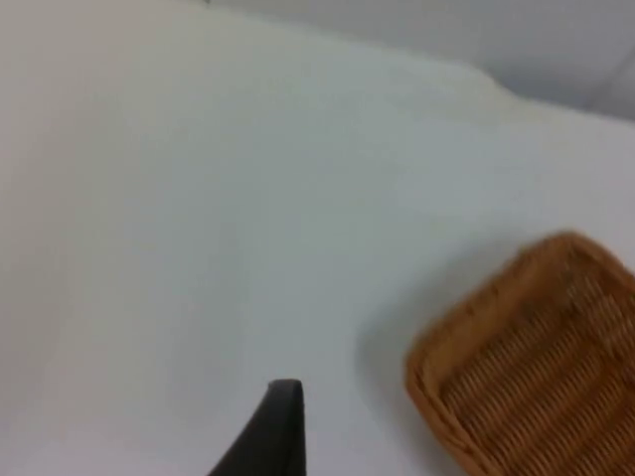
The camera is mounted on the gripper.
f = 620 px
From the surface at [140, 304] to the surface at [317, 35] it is 32.2 cm.
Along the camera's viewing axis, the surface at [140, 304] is 42.7 cm out.
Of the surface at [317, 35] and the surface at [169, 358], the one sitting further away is the surface at [317, 35].
